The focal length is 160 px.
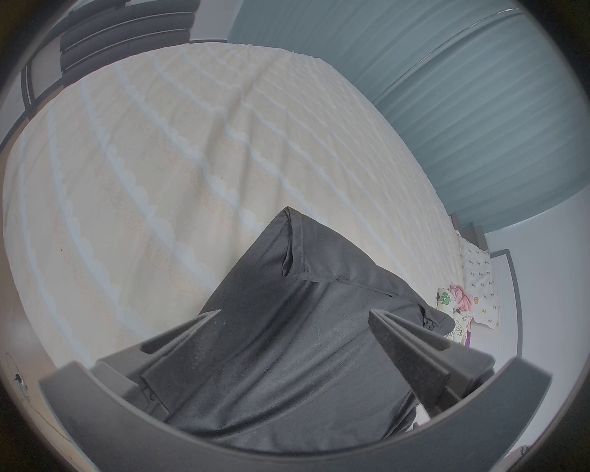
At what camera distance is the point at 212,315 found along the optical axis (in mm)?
82

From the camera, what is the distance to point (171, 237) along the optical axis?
126 mm

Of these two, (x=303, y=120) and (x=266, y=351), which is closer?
(x=266, y=351)

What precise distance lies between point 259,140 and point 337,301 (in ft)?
0.817

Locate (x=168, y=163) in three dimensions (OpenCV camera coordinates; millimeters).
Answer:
(-139, -81, 139)

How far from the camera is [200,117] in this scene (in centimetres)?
17.1

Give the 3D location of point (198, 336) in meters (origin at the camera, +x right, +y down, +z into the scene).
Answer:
(-0.048, 0.049, 0.063)

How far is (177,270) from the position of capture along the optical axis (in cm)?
12.3

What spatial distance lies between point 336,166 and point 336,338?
286 mm

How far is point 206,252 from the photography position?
0.140m

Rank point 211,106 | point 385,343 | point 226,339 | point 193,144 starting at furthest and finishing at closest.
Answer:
1. point 211,106
2. point 193,144
3. point 226,339
4. point 385,343

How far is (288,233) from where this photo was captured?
18.5 cm

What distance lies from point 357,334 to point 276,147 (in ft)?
0.976

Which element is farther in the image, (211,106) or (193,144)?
(211,106)

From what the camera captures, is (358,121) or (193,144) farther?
(358,121)

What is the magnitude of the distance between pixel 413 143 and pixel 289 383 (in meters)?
1.602

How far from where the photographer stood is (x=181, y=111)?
0.159 m

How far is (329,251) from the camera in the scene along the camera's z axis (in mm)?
203

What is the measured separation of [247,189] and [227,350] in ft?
0.554

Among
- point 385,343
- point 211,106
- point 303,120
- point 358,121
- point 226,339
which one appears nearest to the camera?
point 385,343

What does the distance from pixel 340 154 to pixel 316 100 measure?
20.8cm

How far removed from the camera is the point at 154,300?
4.14 inches

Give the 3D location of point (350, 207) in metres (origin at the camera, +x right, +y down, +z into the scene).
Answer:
(0.097, -0.050, 0.268)
